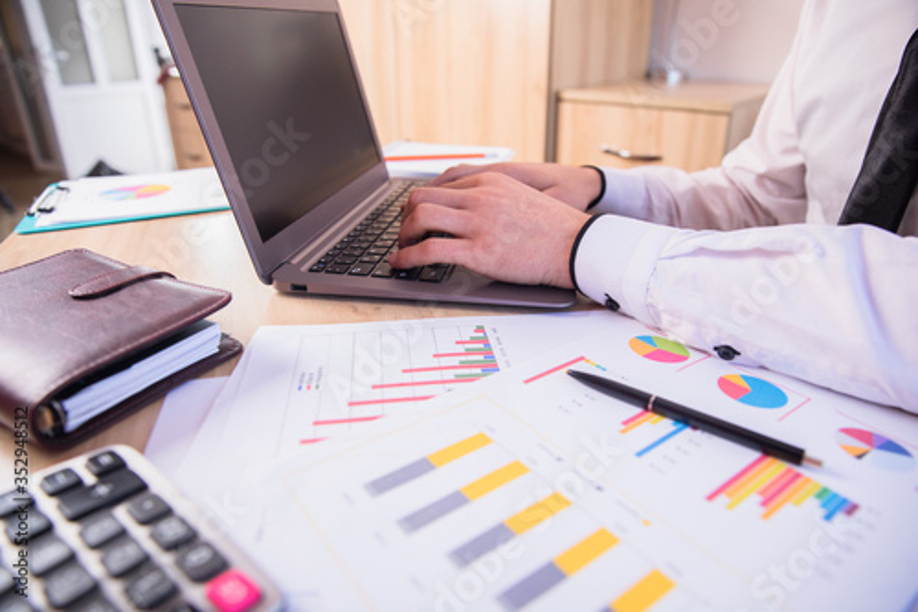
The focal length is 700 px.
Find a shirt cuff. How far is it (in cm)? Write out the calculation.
Position in the image: (619, 261)
Edges: (619, 217), (623, 311)
Size in the image = sqrt((623 - 619)**2 + (311 - 217)**2) = 94 px
Physical size ~ 6.4 cm
Depth = focal length * physical size / size in the image = 700 * 6.4 / 94 = 47.7 cm
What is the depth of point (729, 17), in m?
1.51
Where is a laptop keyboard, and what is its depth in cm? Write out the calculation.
Position in the image: (377, 247)
Edges: (309, 267), (448, 265)
Size in the image = sqrt((448 - 309)**2 + (267 - 265)**2) = 139 px
Physical size ~ 11.2 cm
Depth = focal length * physical size / size in the image = 700 * 11.2 / 139 = 56.4 cm
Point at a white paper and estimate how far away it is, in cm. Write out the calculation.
Position in the image: (133, 197)
Edges: (37, 217), (221, 188)
Size in the image = sqrt((221 - 37)**2 + (217 - 188)**2) = 186 px
Physical size ~ 20.4 cm
Depth = focal length * physical size / size in the image = 700 * 20.4 / 186 = 76.8 cm
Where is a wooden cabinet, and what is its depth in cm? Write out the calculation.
Position in the image: (656, 124)
Edges: (559, 131), (757, 114)
Size in the image = sqrt((757 - 559)**2 + (131 - 114)**2) = 199 px
Physical size ~ 37.5 cm
Depth = focal length * physical size / size in the image = 700 * 37.5 / 199 = 131.9 cm
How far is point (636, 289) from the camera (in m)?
0.46
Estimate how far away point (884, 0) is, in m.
0.62
